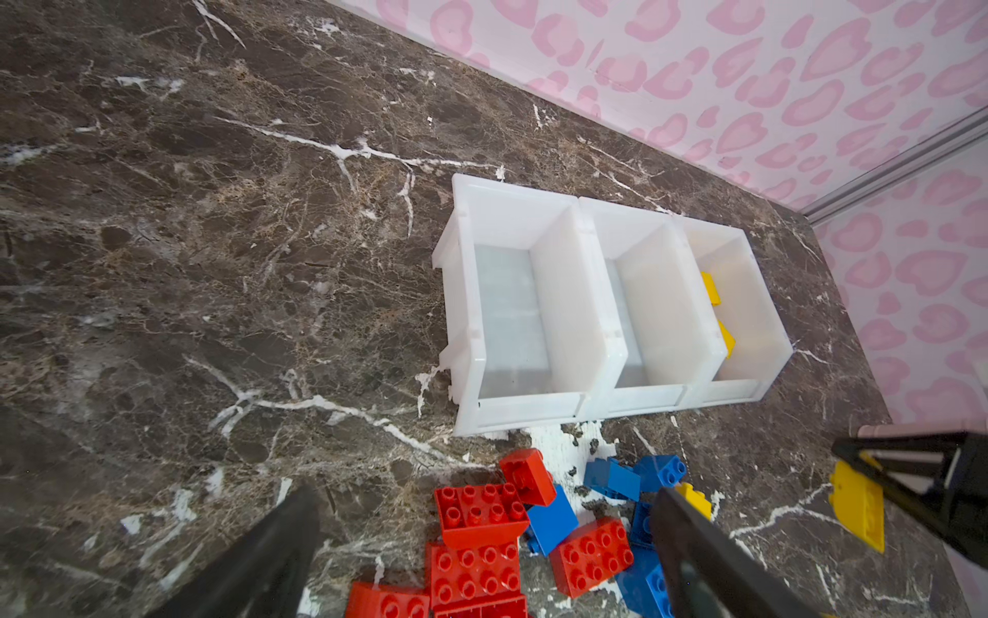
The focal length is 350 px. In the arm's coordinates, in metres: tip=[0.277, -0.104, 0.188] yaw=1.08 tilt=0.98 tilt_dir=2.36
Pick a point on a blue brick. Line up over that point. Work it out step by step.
Blue brick: at (660, 470)
Going straight down, the gripper lands at: (382, 492)
Offset right in the image ≈ 0.225 m
Offset up in the image ≈ 0.015 m
Image right, in the arm's axes = (cos(yaw), sin(yaw)) = (cos(1.08), sin(1.08)) = (0.471, 0.882)
Image up, in the arm's axes = (-sin(yaw), cos(yaw)) = (-0.882, 0.471)
Move = offset right × image right + offset up × image up = 0.225 × (0.471, 0.882) + 0.015 × (-0.882, 0.471) = (0.093, 0.206) m
New position = tip + move = (0.277, -0.104) + (0.093, 0.206) = (0.370, 0.102) m
Distance to move = √(0.093² + 0.206²) = 0.226 m
Already lined up (within 0.02 m)? 0.226 ≥ 0.02, so no
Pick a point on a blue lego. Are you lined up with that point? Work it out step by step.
Blue lego: at (553, 520)
Going straight down, the gripper lands at: (382, 492)
Offset right in the image ≈ 0.129 m
Offset up in the image ≈ -0.018 m
Image right, in the arm's axes = (cos(yaw), sin(yaw)) = (cos(1.08), sin(1.08)) = (0.471, 0.882)
Image up, in the arm's axes = (-sin(yaw), cos(yaw)) = (-0.882, 0.471)
Move = offset right × image right + offset up × image up = 0.129 × (0.471, 0.882) + (-0.018) × (-0.882, 0.471) = (0.077, 0.105) m
New position = tip + move = (0.277, -0.104) + (0.077, 0.105) = (0.354, 0.001) m
Distance to move = √(0.077² + 0.105²) = 0.130 m
Lined up (within 0.02 m)? 0.130 ≥ 0.02, so no
